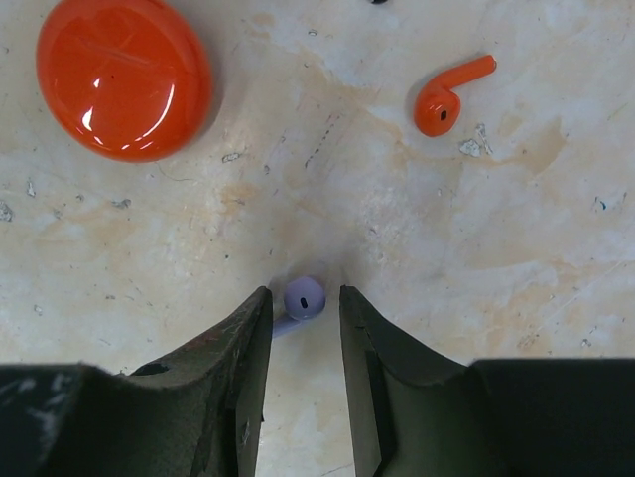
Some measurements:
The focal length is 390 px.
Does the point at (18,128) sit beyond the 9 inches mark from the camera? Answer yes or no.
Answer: No
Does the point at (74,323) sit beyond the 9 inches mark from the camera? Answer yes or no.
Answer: No
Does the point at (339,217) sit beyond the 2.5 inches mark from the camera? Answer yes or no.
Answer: Yes
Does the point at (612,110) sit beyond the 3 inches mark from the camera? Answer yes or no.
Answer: Yes
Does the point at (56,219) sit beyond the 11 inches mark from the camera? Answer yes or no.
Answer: No
